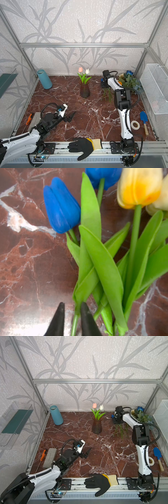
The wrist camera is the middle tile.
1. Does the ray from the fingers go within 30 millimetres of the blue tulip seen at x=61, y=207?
no
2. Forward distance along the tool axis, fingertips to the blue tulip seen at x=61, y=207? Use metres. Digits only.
0.030
